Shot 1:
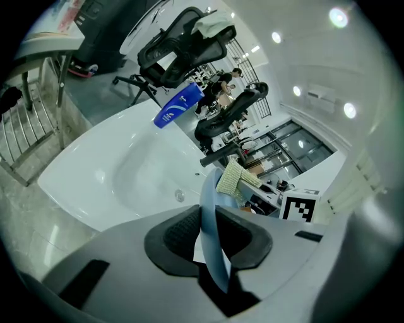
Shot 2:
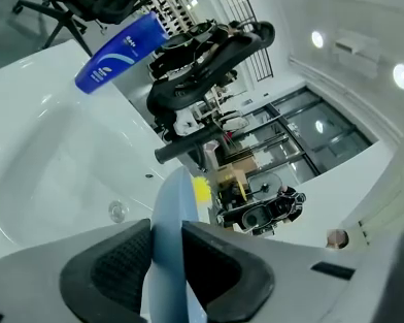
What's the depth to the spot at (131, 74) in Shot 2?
The spot at (131, 74) in Shot 2 has a depth from the camera of 163.6 cm.
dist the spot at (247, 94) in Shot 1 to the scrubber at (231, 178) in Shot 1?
Between the spot at (247, 94) in Shot 1 and the scrubber at (231, 178) in Shot 1, the distance is 87.1 cm.
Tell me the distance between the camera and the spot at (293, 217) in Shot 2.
The estimated depth of the spot at (293, 217) in Shot 2 from the camera is 241.8 cm.
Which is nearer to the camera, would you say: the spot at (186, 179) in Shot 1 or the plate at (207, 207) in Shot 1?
Between the spot at (186, 179) in Shot 1 and the plate at (207, 207) in Shot 1, the one closer to the camera is the plate at (207, 207) in Shot 1.
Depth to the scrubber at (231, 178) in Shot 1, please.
The estimated depth of the scrubber at (231, 178) in Shot 1 from the camera is 23.6 cm.
